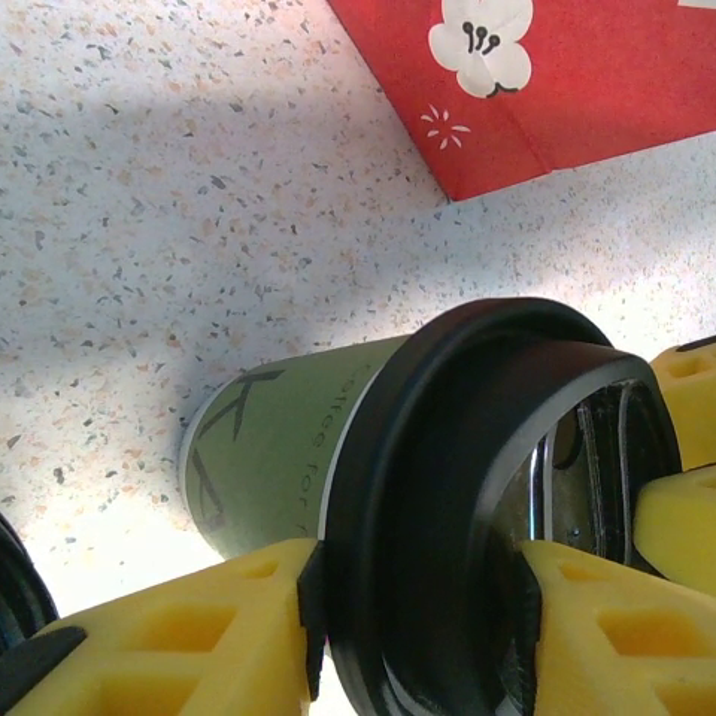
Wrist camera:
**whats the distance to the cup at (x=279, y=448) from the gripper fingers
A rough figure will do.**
4cm.

